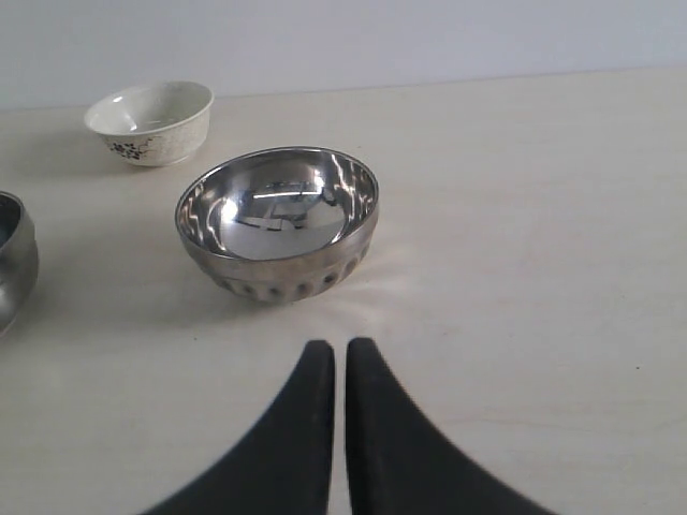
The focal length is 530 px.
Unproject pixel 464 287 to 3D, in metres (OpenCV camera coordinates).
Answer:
(0.085, 0.035, 0.367)

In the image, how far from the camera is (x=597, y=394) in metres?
0.293

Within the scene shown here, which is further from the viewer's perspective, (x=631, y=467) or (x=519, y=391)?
(x=519, y=391)

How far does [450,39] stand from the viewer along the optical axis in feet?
2.043

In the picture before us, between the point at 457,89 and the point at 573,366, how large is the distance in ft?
1.344

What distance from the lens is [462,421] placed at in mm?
286

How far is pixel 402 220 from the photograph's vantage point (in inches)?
17.05

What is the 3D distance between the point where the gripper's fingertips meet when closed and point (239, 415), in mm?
201

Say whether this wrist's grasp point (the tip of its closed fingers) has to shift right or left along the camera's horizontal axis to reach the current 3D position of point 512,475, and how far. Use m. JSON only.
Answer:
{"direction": "right", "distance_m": 0.084}

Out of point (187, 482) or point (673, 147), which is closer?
point (187, 482)

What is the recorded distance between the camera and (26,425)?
306 mm

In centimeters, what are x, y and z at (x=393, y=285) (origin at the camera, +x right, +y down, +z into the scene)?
(3.6, 3.5, 37.4)

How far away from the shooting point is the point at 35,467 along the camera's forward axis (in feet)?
0.935

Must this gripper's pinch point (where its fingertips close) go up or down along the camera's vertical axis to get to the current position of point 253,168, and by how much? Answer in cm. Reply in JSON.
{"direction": "up", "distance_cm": 8.2}

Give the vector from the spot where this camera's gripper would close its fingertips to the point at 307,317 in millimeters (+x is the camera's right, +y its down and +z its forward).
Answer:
(-23, 23, 236)

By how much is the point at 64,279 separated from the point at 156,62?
1.119 feet

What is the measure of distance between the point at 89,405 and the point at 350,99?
0.445m

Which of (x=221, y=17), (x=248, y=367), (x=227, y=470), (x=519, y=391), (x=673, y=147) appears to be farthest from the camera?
(x=221, y=17)

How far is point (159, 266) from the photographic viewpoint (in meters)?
0.412

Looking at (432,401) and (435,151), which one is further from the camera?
(435,151)

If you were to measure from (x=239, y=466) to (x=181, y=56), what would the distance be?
0.648 metres

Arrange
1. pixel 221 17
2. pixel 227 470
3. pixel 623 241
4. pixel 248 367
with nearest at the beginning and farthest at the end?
pixel 227 470 → pixel 248 367 → pixel 623 241 → pixel 221 17

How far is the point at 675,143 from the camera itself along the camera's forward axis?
0.494m

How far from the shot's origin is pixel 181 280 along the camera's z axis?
1.298 ft

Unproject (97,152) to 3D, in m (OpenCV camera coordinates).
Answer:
(-0.263, -0.090, 0.573)

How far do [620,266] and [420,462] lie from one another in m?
0.352

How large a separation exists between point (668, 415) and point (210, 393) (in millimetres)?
250
